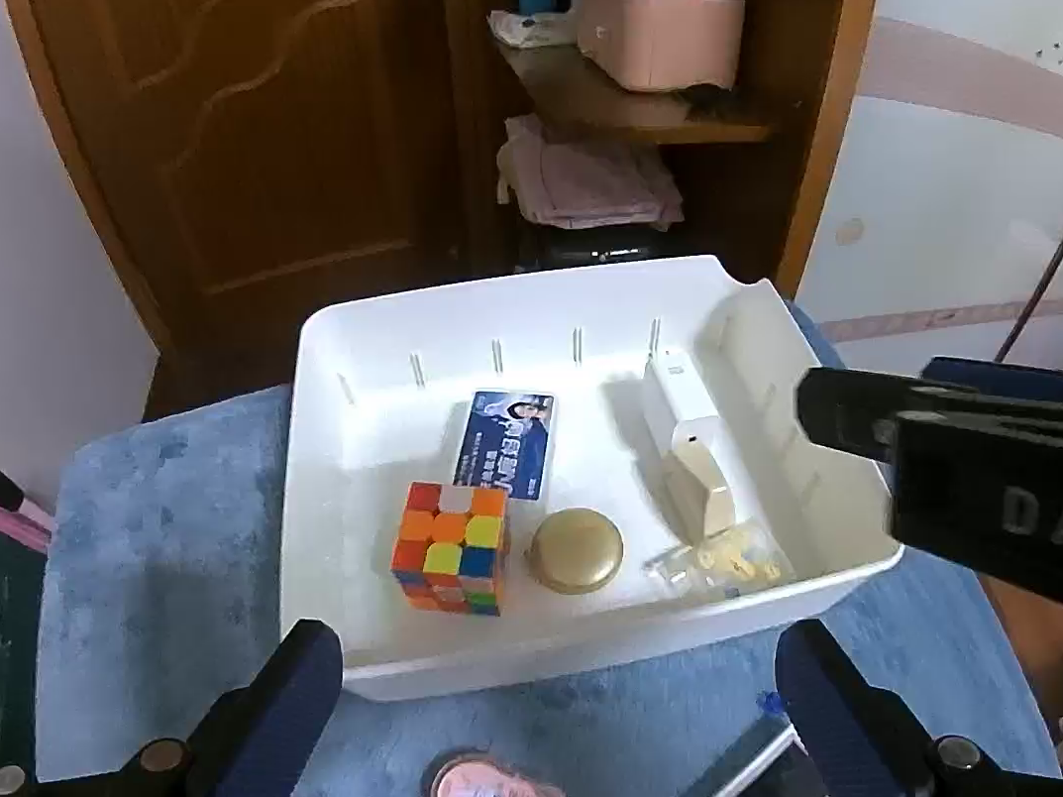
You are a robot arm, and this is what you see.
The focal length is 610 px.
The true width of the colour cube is 0.06 m.
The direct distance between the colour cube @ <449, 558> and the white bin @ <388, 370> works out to 0.17 m.
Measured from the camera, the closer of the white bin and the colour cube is the colour cube.
